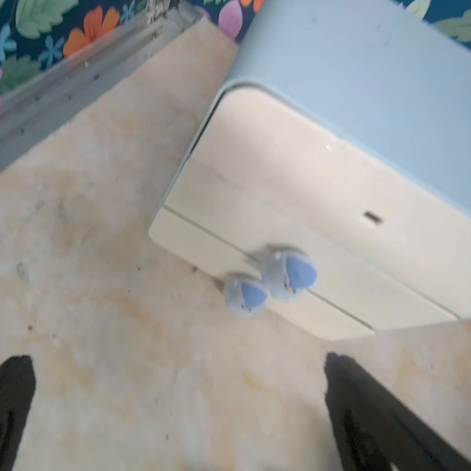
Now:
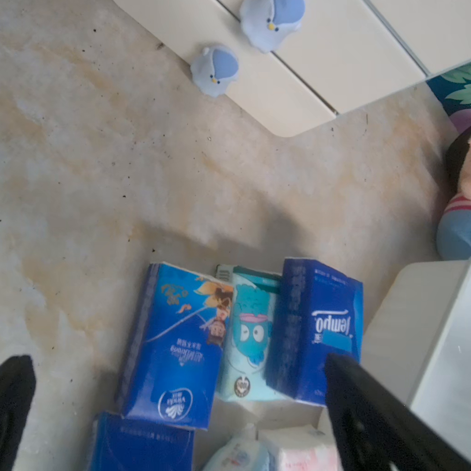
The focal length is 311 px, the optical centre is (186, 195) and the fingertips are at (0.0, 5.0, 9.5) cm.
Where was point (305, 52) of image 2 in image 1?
[328, 288]
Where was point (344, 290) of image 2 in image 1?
out of view
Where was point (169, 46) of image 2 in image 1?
[202, 269]
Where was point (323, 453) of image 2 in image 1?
out of view
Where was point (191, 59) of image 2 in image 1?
[224, 280]
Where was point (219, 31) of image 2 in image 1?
[246, 268]
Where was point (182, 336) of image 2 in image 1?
out of view
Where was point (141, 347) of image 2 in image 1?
out of view
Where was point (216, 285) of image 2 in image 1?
out of view
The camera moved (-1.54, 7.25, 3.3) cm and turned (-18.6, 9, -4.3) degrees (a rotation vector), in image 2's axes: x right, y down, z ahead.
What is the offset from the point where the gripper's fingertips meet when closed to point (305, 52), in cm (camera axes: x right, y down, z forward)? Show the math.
Same point in image 1: (328, 288)
Lens distortion: small, but non-square pixels can throw off triangulation
Depth by eye ≈ 18.3 cm
Right of the camera ≈ 7.1 cm
Down from the camera ≈ -7.9 cm
Offset = (right, down, depth) − fingertips = (7.1, -7.9, 18.3) − (0.0, 5.0, 9.5) = (7.1, -12.9, 8.8) cm
Between the fingers? no
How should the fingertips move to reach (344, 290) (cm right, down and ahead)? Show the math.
Same point in image 1: out of view, so can't triangulate
Depth by eye ≈ 19.1 cm
Right of the camera ≈ 9.8 cm
Down from the camera ≈ 5.5 cm
Offset = (right, down, depth) − fingertips = (9.8, 5.5, 19.1) − (0.0, 5.0, 9.5) = (9.8, 0.5, 9.6) cm
Between the fingers? no
